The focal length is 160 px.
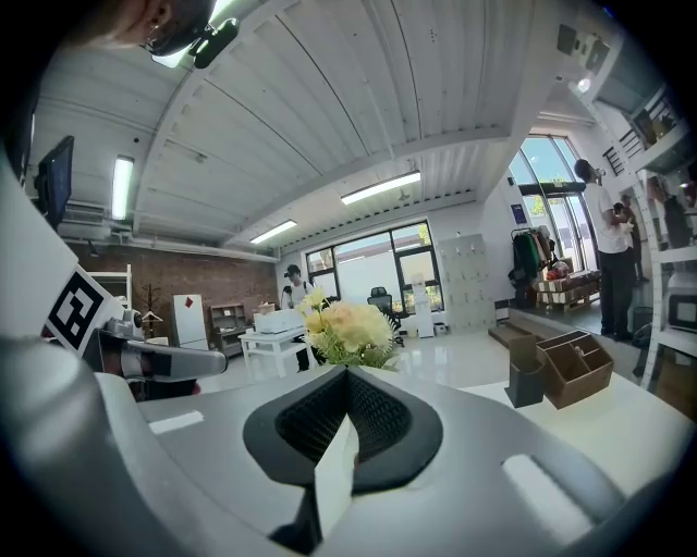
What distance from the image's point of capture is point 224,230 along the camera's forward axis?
2913 mm

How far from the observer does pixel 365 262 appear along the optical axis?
418.7cm

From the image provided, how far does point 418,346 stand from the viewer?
102.09 inches

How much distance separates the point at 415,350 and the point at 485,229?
9.469 ft

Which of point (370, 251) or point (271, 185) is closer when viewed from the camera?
point (271, 185)

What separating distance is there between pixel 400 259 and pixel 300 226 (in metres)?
2.510

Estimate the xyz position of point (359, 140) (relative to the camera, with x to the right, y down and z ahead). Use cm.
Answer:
(14.1, -169.4, 159.7)

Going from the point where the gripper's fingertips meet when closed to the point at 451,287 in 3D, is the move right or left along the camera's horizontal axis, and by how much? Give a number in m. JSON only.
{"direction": "right", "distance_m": 1.890}

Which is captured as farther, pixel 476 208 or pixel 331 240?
pixel 331 240

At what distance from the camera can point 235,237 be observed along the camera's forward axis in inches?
119.58

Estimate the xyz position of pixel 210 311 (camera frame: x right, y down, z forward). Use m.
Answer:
(-3.005, 0.625, 2.970)

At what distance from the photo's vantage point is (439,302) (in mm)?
3434

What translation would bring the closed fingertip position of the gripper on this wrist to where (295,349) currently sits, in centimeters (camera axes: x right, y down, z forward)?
(-61.1, 73.5, 171.4)

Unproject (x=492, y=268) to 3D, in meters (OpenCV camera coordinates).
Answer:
(2.947, -0.306, 2.714)

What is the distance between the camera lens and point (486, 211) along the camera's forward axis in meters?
2.757

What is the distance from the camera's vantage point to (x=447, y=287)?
274.9 centimetres

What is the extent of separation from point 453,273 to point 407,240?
142.0 centimetres

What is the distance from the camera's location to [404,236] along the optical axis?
12.349 feet

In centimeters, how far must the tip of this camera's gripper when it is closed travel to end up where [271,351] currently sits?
195.9

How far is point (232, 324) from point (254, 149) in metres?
3.611

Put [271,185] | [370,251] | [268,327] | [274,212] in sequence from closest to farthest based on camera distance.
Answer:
[268,327], [271,185], [274,212], [370,251]

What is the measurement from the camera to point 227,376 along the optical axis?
86.39 inches

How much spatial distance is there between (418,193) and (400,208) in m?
0.598

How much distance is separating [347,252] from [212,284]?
3.435 metres

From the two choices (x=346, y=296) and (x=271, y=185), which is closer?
(x=271, y=185)

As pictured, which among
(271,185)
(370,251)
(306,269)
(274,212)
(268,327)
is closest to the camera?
(268,327)

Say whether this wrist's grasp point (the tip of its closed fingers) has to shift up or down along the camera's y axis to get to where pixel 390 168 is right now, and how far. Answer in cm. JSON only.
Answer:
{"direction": "up", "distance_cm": 177.8}
